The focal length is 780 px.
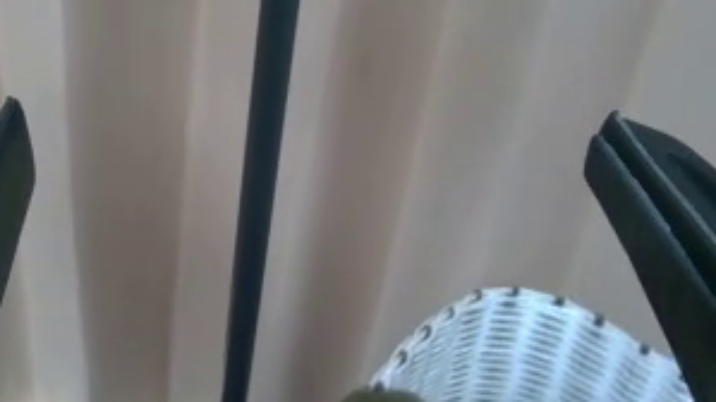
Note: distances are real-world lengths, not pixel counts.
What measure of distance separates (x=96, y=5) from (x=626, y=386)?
1.762ft

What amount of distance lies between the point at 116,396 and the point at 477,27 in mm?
595

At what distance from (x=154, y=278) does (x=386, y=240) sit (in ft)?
0.841

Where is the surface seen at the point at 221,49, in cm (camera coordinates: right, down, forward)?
(-11.9, -13.2, 65.5)

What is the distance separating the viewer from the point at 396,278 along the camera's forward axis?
2.654 ft

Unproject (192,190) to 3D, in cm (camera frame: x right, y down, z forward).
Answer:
(-16.5, -1.1, 75.1)

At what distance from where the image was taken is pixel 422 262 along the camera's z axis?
795 millimetres

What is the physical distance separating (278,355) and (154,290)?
0.162 meters

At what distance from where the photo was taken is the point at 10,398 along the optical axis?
0.892 meters

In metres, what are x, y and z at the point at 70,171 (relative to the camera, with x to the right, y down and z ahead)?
(-0.285, -0.030, 0.735)

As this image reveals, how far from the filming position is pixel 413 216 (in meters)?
0.758

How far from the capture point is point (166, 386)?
0.932 m

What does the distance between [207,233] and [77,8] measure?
0.263 metres

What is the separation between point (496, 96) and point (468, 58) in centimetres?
4.8

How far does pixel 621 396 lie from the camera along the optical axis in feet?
2.161

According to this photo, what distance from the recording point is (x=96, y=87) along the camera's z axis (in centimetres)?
67.9

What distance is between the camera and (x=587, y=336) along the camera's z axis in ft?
2.213

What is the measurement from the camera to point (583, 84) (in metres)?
0.687
